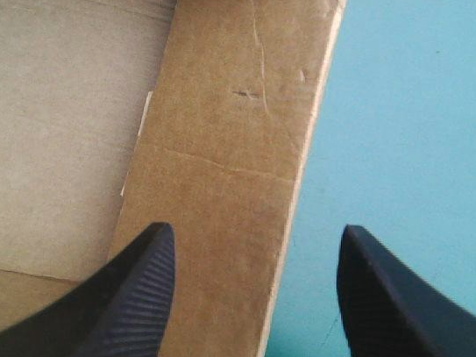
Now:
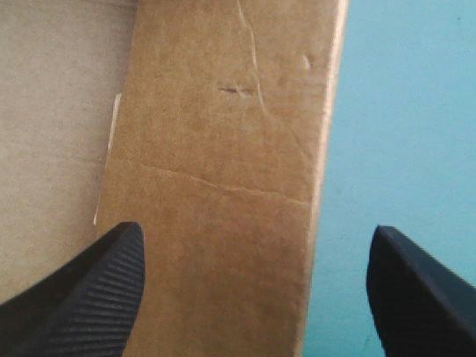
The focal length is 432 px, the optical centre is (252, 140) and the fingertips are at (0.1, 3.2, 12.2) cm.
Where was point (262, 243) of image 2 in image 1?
[255, 210]
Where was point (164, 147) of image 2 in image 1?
[184, 136]
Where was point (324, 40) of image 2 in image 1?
[317, 60]
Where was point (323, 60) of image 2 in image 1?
[314, 74]
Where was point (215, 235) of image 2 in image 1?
[219, 204]
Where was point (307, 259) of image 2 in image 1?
[288, 222]
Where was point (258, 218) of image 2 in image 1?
[254, 192]
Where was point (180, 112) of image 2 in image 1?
[200, 109]
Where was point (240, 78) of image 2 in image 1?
[250, 84]
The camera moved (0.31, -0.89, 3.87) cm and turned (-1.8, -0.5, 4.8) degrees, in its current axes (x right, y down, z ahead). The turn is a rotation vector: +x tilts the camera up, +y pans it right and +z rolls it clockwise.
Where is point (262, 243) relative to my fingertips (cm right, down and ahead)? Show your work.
Same point in image 1: (255, 210)
Lens distortion: small
Corrected for the turn = (255, 210) rotated by (1.8, 0.5, -4.8) degrees = (264, 196)
Parallax in y = 196 - 243 = -47 px
Pixels from centre = 196 - 140 = 56 px
Depth = (focal length × move down - pixels from centre × move ahead) / parallax = (432 × (-0.89) - 56 × 3.87) / (-47) = (-384.48 - 216.72) / (-47) = -601.2 / (-47) = 12.8 cm
Right of the camera = (x - centre x) × depth / focal length = (262 - 252) × 12.8 / 432 = 0.3 cm
Down from the camera = (y - centre y) × depth / focal length = (243 - 140) × 12.8 / 432 = 3.1 cm
Offset = (right, down, depth) - fingertips = (0.3, 3.1, 12.8) - (0.1, 3.2, 12.2) = (0.2, -0.1, 0.6) cm
Would the fingertips close on that exact spot? maybe
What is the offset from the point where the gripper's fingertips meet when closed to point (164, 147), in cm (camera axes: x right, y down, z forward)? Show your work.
Same point in image 1: (184, 136)
Lens distortion: small
Corrected for the turn = (184, 136) rotated by (1.8, 0.5, -4.8) degrees = (187, 128)
Parallax in x = 187 - 164 = 23 px
Pixels from centre = 187 - 252 = -65 px
Depth = (focal length × move right - pixels from centre × move ahead) / parallax = (432 × 0.31 - (-65) × 3.87) / 23 = (133.92 - (-251.55)) / 23 = 385.47 / 23 = 16.8 cm
Right of the camera = (x - centre x) × depth / focal length = (164 - 252) × 16.8 / 432 = -3.4 cm
Down from the camera = (y - centre y) × depth / focal length = (147 - 140) × 16.8 / 432 = 0.3 cm
Offset = (right, down, depth) - fingertips = (-3.4, 0.3, 16.8) - (0.1, 3.2, 12.2) = (-3.5, -2.9, 4.6) cm
Would the fingertips close on that exact spot? no
